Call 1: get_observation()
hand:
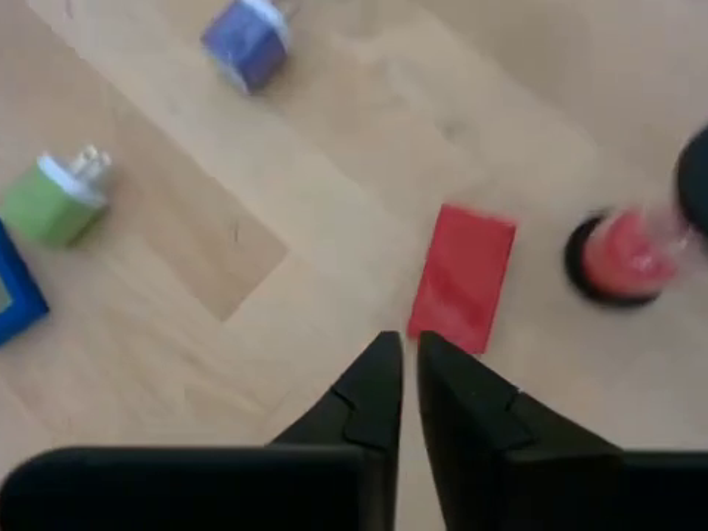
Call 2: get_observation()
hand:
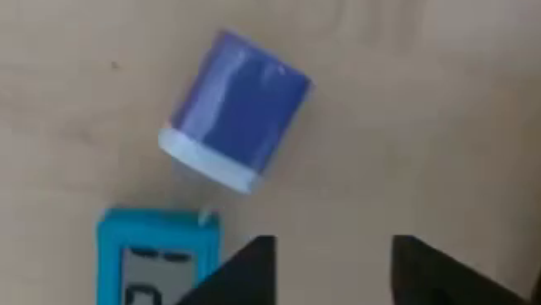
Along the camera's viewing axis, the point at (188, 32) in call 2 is 0.164 m out.
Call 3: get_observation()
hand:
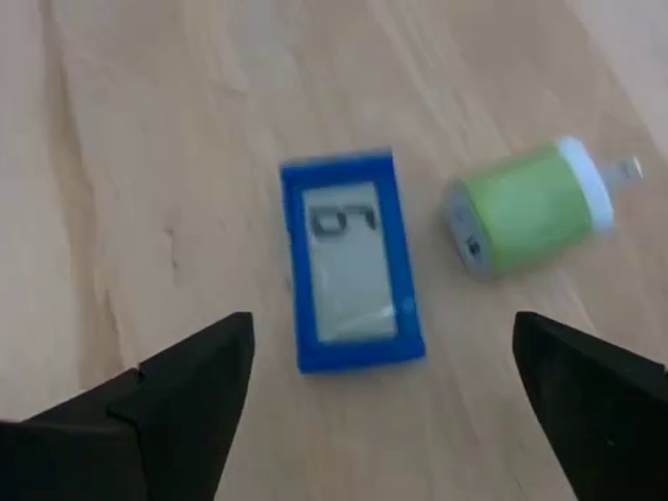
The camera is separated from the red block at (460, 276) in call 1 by 0.213 m.
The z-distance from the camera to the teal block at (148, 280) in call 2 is 0.165 m.
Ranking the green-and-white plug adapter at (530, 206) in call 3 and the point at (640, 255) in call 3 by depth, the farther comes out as the point at (640, 255) in call 3.
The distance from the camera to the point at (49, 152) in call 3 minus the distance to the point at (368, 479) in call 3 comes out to 0.034 m.
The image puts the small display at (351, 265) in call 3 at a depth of 0.131 m.
